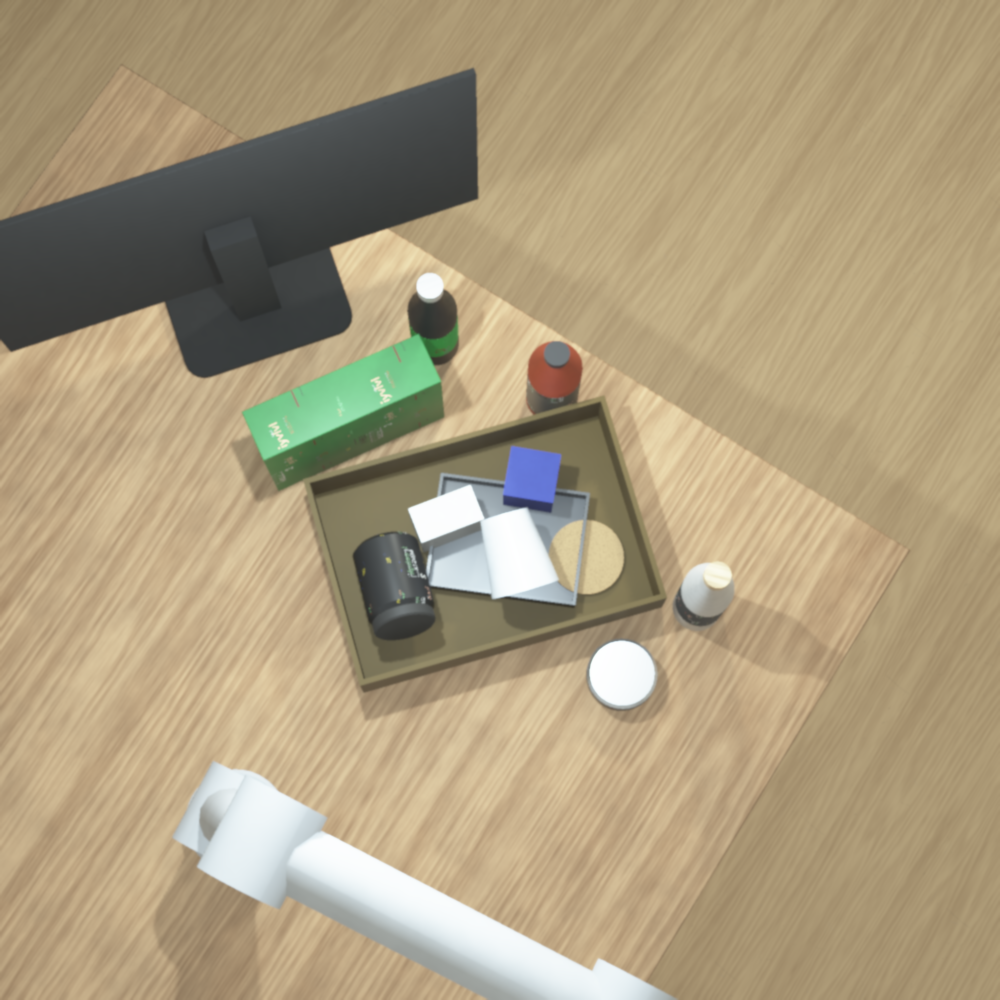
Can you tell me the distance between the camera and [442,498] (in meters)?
2.39

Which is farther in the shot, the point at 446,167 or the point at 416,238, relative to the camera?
the point at 416,238

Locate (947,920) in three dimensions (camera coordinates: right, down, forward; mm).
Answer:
(732, 688, 3240)

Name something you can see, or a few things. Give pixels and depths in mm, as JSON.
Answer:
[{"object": "jar", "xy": [394, 585], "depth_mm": 2340}]

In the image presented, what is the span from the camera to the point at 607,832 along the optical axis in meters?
2.38

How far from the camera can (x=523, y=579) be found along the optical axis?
7.663 ft

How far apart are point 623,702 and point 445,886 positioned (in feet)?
1.00

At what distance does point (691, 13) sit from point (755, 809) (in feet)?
4.66

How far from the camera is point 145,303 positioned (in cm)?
239.9

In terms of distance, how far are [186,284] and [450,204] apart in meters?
0.34

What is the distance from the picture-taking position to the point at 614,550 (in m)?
2.44

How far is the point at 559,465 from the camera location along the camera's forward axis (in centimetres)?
246.9

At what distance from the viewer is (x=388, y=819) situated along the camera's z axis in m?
2.38

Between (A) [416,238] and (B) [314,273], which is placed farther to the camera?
(A) [416,238]

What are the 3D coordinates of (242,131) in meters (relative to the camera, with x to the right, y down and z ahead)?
(-0.457, -0.655, 3.518)

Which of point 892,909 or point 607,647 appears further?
point 892,909

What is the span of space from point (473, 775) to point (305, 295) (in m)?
0.64

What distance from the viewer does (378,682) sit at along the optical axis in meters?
2.36
